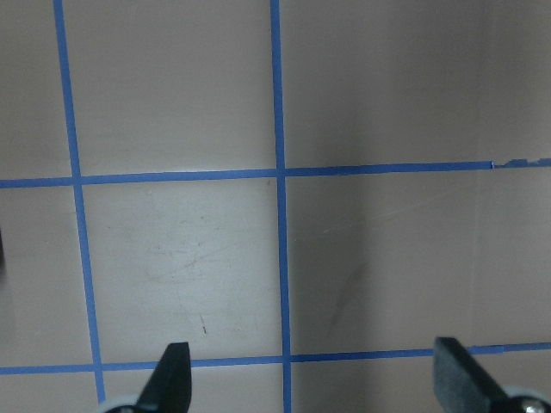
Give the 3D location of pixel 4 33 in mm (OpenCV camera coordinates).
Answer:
(-303, -191, 437)

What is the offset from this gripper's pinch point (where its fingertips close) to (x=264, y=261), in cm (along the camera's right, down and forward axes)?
(-3.0, 1.0, 32.6)

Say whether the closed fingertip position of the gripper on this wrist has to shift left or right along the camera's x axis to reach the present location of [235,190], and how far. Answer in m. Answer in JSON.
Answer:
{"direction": "left", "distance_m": 0.064}

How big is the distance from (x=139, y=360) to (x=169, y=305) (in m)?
0.085

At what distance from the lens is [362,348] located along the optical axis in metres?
0.507

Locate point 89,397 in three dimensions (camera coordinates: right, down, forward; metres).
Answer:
(-0.244, 0.247, 0.509)

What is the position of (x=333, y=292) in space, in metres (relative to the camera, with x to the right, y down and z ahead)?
(0.067, 0.107, 0.494)

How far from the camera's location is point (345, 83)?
1.492ft

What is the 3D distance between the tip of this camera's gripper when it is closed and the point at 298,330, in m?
0.355

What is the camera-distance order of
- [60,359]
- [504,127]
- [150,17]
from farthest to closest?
[60,359] → [504,127] → [150,17]

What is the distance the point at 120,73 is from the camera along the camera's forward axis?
1.466 ft

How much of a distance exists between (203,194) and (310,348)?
23.6cm

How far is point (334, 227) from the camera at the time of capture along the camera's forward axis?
18.94 inches

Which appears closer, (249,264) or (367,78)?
(367,78)

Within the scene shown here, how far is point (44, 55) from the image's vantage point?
44.2 centimetres

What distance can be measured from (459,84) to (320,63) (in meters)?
0.162

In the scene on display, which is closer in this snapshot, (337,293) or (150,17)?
(150,17)

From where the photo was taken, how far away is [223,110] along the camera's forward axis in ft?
1.497

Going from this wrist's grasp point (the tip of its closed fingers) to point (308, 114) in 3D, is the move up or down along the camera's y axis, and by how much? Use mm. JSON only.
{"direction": "up", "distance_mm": 164}

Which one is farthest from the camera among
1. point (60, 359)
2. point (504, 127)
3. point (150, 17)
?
point (60, 359)

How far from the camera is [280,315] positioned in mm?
497

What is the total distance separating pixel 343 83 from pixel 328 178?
0.110 m

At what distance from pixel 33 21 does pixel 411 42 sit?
0.420 metres

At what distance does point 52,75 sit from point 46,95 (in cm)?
2.4

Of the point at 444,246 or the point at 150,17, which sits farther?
the point at 444,246

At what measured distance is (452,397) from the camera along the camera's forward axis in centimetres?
13.0

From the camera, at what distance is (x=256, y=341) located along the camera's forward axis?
50.2cm
